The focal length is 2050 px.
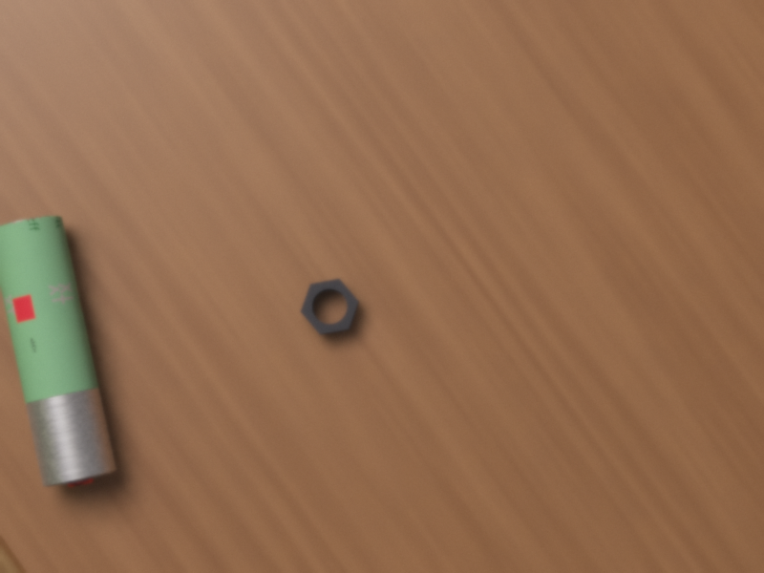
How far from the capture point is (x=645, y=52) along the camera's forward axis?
52.0cm

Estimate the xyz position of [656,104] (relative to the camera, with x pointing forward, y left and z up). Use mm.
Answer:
(519, -70, 46)

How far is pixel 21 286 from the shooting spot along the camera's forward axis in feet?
1.640

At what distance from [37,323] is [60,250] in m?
0.019

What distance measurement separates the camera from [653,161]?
0.518m

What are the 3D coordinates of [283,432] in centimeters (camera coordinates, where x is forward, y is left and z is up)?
(51.6, 2.5, -3.7)

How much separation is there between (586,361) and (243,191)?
0.318ft

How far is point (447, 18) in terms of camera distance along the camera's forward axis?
520 mm

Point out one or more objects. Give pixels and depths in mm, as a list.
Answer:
- nut [321,288]: 510 mm

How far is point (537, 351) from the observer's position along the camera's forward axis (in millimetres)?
516

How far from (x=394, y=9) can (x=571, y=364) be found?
10.1cm

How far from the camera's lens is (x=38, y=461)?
0.503 metres

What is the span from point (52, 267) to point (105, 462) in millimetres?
49

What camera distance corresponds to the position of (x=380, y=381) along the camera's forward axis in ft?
1.693

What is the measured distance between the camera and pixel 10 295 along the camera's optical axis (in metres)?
0.502
